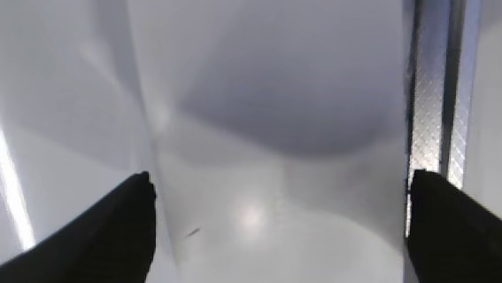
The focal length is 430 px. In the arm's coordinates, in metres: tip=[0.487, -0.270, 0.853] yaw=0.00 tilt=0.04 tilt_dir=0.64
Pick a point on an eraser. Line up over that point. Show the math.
Eraser: at (266, 80)
Spot straight below the gripper: (276, 148)
Error right in the image ≈ -0.003 m
Error up in the image ≈ 0.026 m
Image right, in the arm's axes = (cos(yaw), sin(yaw)) = (cos(0.00), sin(0.00)) = (1.000, 0.000)
Image up, in the arm's axes = (-sin(yaw), cos(yaw)) = (0.000, 1.000)
Move = error right * image right + error up * image up = -0.003 * (1.000, 0.000) + 0.026 * (0.000, 1.000) = (-0.003, 0.026) m
Target = tip + move = (0.487, -0.270) + (-0.003, 0.026) = (0.484, -0.244) m
Length of the move = sqrt((-0.003)^2 + 0.026^2) = 0.026 m
Lined up already (within 0.02 m)? 0.026 >= 0.02, so no
